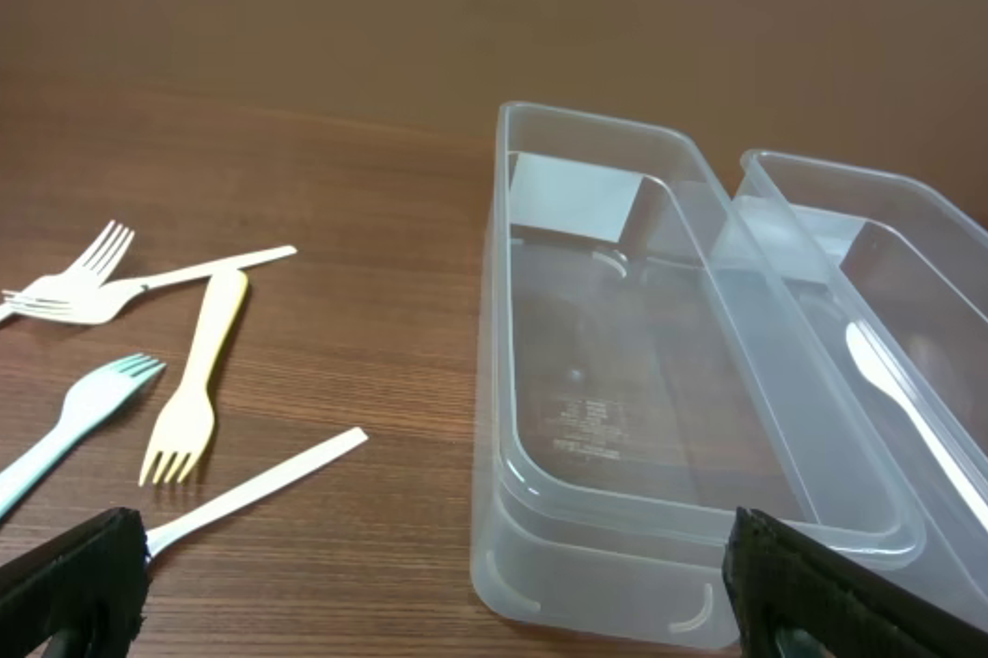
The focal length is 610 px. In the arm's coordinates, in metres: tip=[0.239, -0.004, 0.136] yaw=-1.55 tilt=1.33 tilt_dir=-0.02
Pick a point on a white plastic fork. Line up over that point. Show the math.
White plastic fork: at (58, 286)
Spot straight below the gripper: below the picture
Gap right in the picture ≈ -0.193 m
Gap up in the picture ≈ 0.221 m
Picture right, in the arm's axes = (cos(yaw), sin(yaw)) = (cos(-1.55), sin(-1.55)) = (0.021, -1.000)
Picture up, in the arm's axes = (-sin(yaw), cos(yaw)) = (1.000, 0.021)
Move = gap right × picture right + gap up × picture up = -0.193 × (0.021, -1.000) + 0.221 × (1.000, 0.021) = (0.217, 0.198) m
Target = tip + move = (0.239, -0.004) + (0.217, 0.198) = (0.456, 0.194) m
Length of the move = √(0.217² + 0.198²) = 0.294 m
Lined up before the move (within 0.02 m)? 0.294 ≥ 0.02, so no
